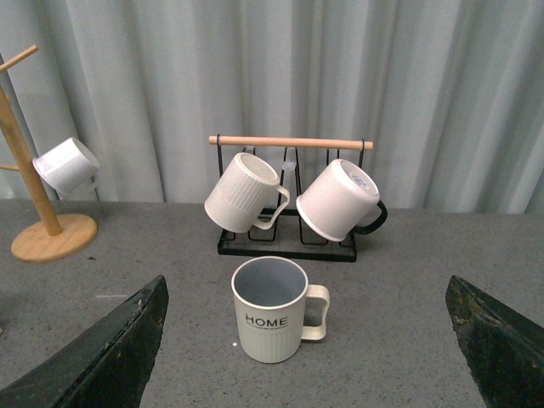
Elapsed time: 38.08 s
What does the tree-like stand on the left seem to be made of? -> It seems to be made of light-coloured wood.
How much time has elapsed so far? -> The elapsed time is 38.08 s.
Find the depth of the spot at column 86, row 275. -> Its depth is about 51.8 cm.
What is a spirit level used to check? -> Whether a surface is level
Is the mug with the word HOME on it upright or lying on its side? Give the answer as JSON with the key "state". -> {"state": "upright"}
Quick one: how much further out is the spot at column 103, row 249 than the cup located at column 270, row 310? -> The gap is 23.7 cm.
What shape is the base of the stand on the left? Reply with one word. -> Round
